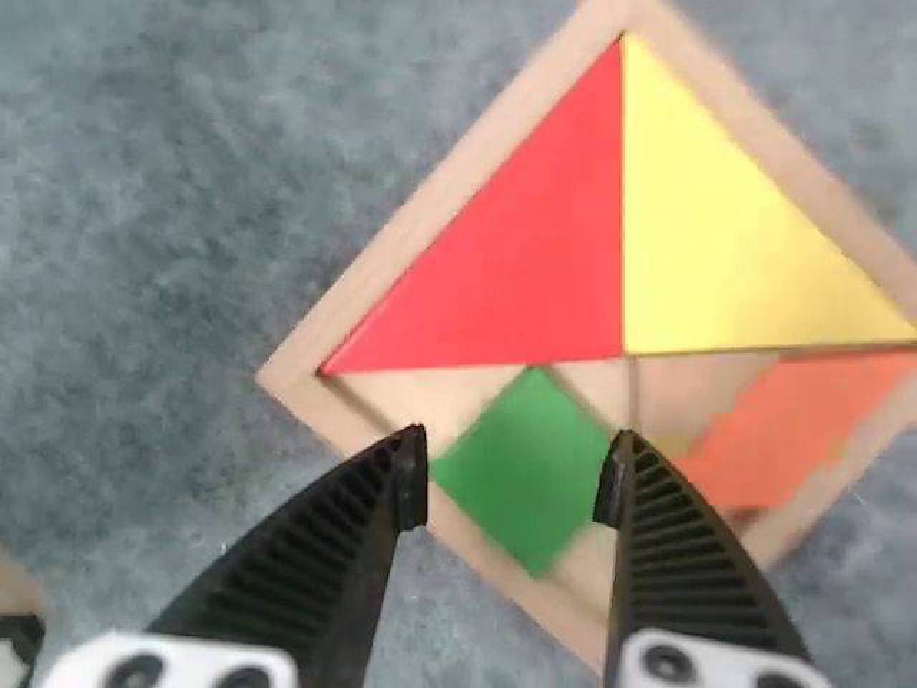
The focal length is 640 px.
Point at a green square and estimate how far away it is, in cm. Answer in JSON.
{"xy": [529, 480], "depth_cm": 15.3}
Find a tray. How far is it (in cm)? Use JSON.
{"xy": [308, 384], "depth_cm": 14.9}
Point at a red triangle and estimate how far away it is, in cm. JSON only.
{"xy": [530, 258], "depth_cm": 14.4}
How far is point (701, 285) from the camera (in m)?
0.15
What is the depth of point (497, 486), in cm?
15.3
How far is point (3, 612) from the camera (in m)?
0.16
